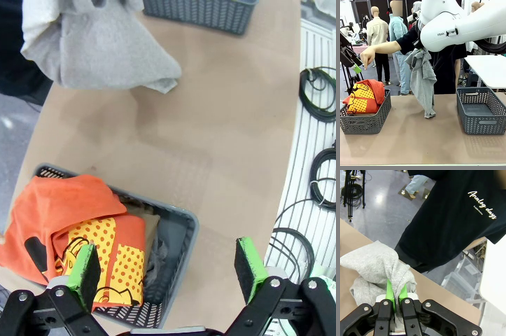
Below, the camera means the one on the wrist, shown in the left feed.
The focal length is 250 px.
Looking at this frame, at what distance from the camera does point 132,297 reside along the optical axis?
34.0 cm

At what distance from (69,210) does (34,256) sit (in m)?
0.08

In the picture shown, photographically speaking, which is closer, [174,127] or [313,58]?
[174,127]

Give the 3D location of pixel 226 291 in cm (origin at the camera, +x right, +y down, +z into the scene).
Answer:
(12.6, 25.6, 47.9)

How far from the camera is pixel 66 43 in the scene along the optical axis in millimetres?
297

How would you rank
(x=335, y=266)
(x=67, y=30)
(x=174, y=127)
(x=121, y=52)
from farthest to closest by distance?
(x=335, y=266) > (x=174, y=127) > (x=121, y=52) > (x=67, y=30)

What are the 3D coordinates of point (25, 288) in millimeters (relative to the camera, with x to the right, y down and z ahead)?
(-345, 295, 500)

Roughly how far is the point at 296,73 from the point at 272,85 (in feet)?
0.27

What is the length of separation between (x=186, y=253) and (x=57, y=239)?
201mm

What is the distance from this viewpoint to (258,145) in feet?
1.72

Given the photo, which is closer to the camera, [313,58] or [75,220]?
[75,220]

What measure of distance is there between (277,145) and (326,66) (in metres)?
0.45

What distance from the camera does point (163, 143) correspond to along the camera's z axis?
537 millimetres

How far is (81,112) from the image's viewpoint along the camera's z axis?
0.56 meters

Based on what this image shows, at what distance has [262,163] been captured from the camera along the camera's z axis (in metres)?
0.52

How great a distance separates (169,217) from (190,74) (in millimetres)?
325

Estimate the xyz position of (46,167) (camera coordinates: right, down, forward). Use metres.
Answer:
(-0.214, -0.002, 0.414)

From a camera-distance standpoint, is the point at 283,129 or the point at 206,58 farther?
the point at 206,58

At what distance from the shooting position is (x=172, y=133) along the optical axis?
538 millimetres

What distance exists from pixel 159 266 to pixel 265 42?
584 millimetres

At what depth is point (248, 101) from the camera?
54.1 cm

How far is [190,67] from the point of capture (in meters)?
0.56

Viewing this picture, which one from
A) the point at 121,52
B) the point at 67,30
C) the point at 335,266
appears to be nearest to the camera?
the point at 67,30
